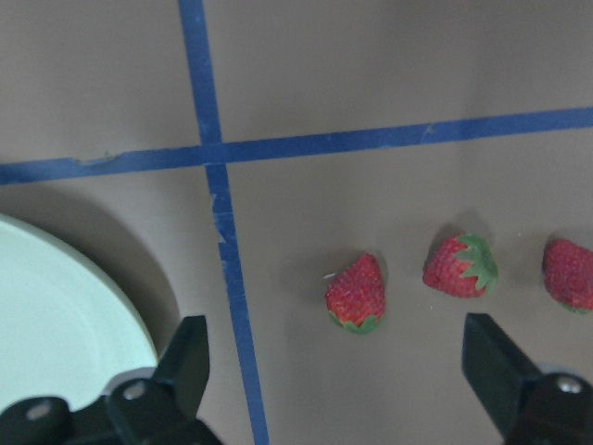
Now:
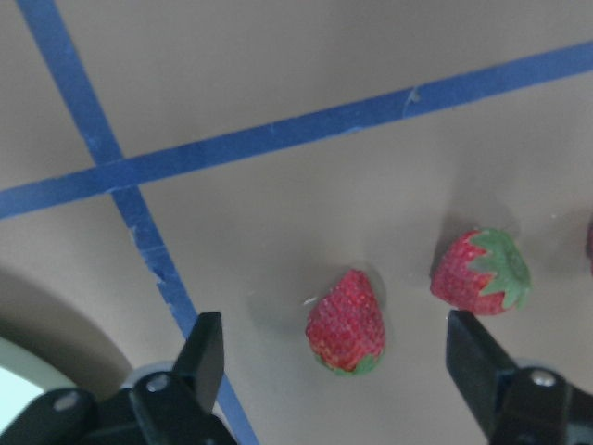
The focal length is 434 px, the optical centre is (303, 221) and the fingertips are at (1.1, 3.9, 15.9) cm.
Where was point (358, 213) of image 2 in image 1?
[378, 210]
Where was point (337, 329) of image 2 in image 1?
[352, 292]
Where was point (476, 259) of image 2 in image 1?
[460, 251]
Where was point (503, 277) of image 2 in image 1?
[478, 266]
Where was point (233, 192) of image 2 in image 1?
[292, 179]
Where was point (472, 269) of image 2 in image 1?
[456, 258]
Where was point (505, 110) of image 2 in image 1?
[491, 149]
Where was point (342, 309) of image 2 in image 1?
[357, 278]
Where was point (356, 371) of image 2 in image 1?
[361, 327]
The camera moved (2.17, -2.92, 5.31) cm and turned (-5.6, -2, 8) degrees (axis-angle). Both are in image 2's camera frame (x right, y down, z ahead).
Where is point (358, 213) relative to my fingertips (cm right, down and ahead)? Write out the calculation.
Match in image 1: (378, 210)
Lens distortion: small
Without the rotation = (378, 210) rotated by (5.6, 2, -8) degrees = (389, 156)
Parallax in y = 156 - 213 = -57 px
Pixels from centre = 156 - 221 = -65 px
Depth = (focal length * move down - pixels from centre * move ahead) / parallax = (434 * (-2.92) - (-65) * 5.31) / (-57) = (-1267.28 - (-345.15)) / (-57) = -922.13 / (-57) = 16.2 cm
Right of the camera = (x - centre x) * depth / focal length = (358 - 303) * 16.2 / 434 = 2.1 cm
Down from the camera = (y - centre y) * depth / focal length = (213 - 221) * 16.2 / 434 = -0.3 cm
From the fingertips = (right, down, depth) - fingertips = (2.1, -0.3, 16.2) - (1.1, 3.9, 15.9) = (1.0, -4.2, 0.3) cm
Between the fingers? no
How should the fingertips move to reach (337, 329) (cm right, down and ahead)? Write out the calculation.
Match in image 1: (352, 292)
Lens distortion: small
Without the rotation = (352, 292) rotated by (5.6, 2, -8) degrees = (373, 241)
Parallax in y = 241 - 329 = -88 px
Pixels from centre = 241 - 221 = 20 px
Depth = (focal length * move down - pixels from centre * move ahead) / parallax = (434 * (-2.92) - 20 * 5.31) / (-88) = (-1267.28 - 106.2) / (-88) = -1373.48 / (-88) = 15.6 cm
Right of the camera = (x - centre x) * depth / focal length = (337 - 303) * 15.6 / 434 = 1.2 cm
Down from the camera = (y - centre y) * depth / focal length = (329 - 221) * 15.6 / 434 = 3.9 cm
From the fingertips = (right, down, depth) - fingertips = (1.2, 3.9, 15.6) - (1.1, 3.9, 15.9) = (0.1, 0.0, -0.3) cm
Between the fingers? yes
